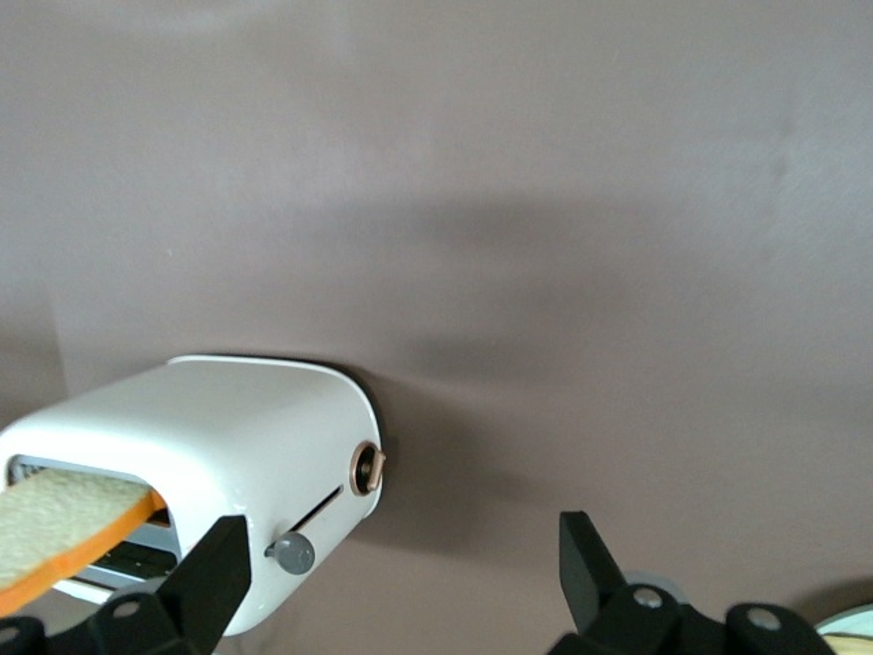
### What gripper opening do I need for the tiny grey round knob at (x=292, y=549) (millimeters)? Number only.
24

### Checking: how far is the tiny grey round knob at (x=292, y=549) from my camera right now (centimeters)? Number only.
29.1

